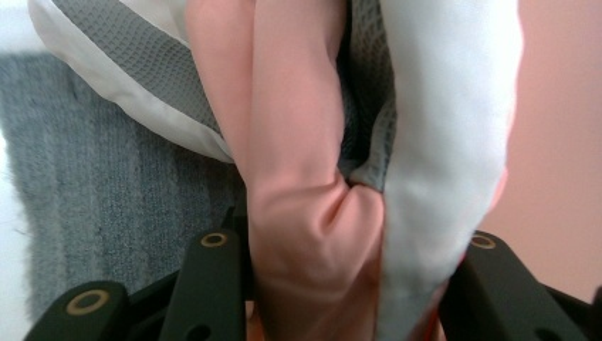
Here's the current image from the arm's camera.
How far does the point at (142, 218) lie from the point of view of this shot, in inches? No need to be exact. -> 5in.
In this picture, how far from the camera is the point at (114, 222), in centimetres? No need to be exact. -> 13cm.
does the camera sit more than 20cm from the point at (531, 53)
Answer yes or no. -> Yes.
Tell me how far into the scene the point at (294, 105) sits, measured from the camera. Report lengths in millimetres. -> 66mm.
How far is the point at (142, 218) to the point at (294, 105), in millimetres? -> 103mm.
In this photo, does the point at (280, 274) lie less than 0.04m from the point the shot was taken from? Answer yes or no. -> No.
